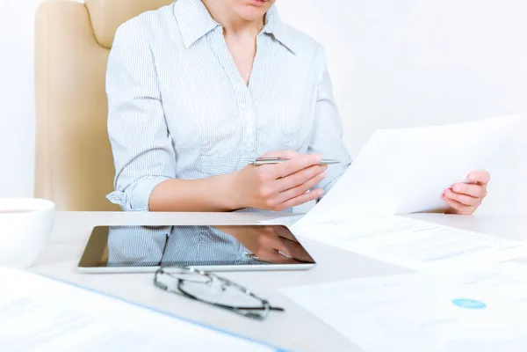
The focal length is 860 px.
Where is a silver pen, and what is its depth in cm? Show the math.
Position in the image: (282, 160)
Endpoints: (249, 163), (339, 161)
Span in pixels = √((339 − 249)² + (163 − 161)²) = 90 px
Physical span ≈ 13.0 cm
Depth = focal length × physical span ÷ span in pixels = 860 × 13.0 ÷ 90 = 124.2 cm
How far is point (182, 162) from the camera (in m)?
1.576
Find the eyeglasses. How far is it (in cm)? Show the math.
Position in the image: (212, 291)
Endpoints: (155, 272), (283, 311)
Span in pixels = √((283 − 155)² + (311 − 272)²) = 134 px
Physical span ≈ 13.3 cm
Depth = focal length × physical span ÷ span in pixels = 860 × 13.3 ÷ 134 = 85.4 cm
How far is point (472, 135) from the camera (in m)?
1.255
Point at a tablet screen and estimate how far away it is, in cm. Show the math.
Position in the image: (193, 246)
Endpoints: (86, 246), (302, 246)
Span in pixels = 302 − 86 = 216 px
Physical span ≈ 25.6 cm
Depth = focal length × physical span ÷ span in pixels = 860 × 25.6 ÷ 216 = 101.9 cm
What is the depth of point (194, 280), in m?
0.882
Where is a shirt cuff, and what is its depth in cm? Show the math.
Position in the image: (137, 194)
Endpoints: (114, 203), (169, 178)
Span in pixels = √((169 − 114)² + (203 − 178)²) = 60 px
Physical span ≈ 10.2 cm
Depth = focal length × physical span ÷ span in pixels = 860 × 10.2 ÷ 60 = 146.2 cm
